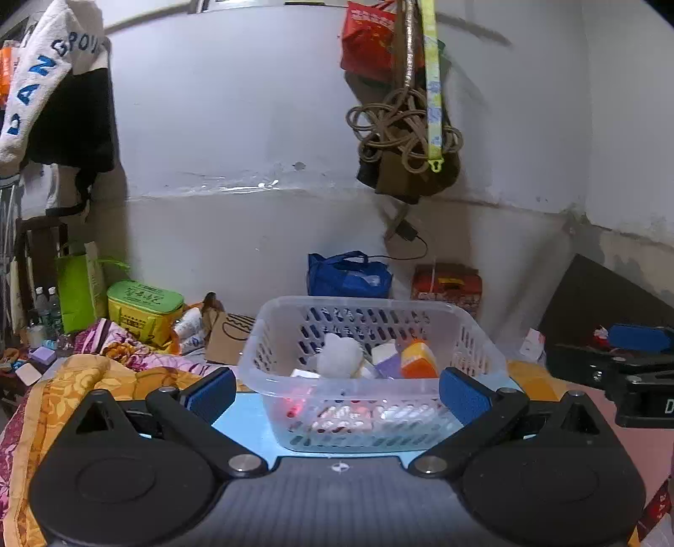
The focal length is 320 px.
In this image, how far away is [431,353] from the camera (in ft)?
1.341

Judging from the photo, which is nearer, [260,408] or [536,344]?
[260,408]

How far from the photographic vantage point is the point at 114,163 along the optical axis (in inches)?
30.80

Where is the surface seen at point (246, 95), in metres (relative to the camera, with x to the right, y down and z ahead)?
(-0.279, -0.631, 0.796)

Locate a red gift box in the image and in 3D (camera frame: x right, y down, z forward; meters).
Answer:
(447,286), at (0.388, -0.041, 1.056)

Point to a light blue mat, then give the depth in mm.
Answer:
(249, 417), 381 mm

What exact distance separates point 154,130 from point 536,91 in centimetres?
137.8

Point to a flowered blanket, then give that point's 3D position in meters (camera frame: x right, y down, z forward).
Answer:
[84,379], at (-0.682, 0.219, 0.626)

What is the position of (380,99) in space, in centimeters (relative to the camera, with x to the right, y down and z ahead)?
(13.7, -62.3, 83.0)

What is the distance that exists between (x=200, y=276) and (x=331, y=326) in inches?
29.35

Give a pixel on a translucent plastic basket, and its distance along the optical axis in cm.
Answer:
[358,301], 43.4 cm

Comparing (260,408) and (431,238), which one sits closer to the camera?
(260,408)

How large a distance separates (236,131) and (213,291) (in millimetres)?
549

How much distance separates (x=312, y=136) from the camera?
2.865 feet

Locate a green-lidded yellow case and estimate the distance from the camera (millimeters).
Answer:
(143, 312), 871 millimeters

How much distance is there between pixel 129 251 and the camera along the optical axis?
3.111ft

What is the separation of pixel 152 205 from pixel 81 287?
36.8 cm

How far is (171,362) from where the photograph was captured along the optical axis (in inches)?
32.20

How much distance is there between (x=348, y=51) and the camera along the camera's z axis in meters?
0.633

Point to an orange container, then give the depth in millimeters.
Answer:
[417, 358], 383 millimeters

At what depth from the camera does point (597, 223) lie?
932 millimetres

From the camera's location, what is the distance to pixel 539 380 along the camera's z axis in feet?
2.489
